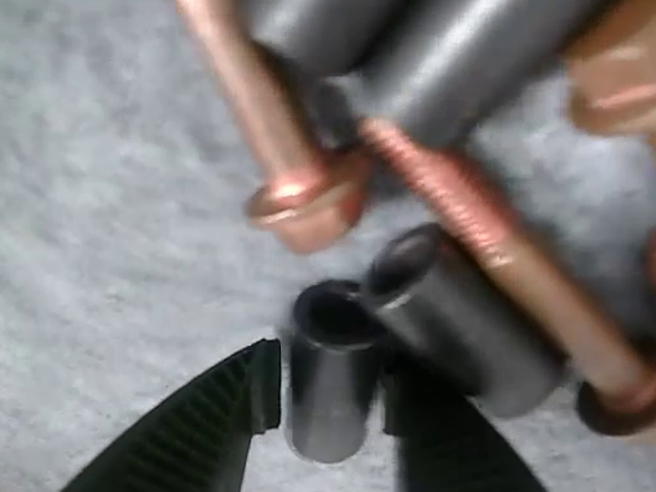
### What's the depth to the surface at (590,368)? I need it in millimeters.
Close to 97 millimeters.

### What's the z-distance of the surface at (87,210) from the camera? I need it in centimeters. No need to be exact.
That's 11 centimeters.

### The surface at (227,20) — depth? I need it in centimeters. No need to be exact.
Maybe 8 centimeters.

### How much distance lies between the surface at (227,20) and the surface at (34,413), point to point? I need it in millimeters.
About 125 millimeters.

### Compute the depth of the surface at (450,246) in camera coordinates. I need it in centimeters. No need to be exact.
Roughly 9 centimeters.

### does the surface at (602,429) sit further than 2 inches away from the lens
Yes

